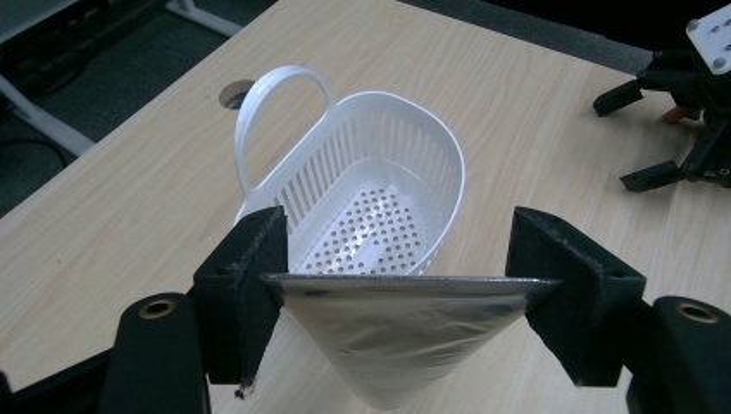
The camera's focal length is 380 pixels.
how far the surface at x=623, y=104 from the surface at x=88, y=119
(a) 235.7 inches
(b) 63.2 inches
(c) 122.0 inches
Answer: b
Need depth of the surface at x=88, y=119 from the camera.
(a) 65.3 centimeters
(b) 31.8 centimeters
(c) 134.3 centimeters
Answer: c
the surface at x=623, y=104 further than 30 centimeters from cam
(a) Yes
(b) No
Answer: a
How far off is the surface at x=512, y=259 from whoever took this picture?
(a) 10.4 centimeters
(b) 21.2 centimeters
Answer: a
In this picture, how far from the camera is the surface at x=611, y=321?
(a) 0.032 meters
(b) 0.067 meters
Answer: b
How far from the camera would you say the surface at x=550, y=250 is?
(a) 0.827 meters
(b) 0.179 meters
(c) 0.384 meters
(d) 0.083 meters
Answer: d
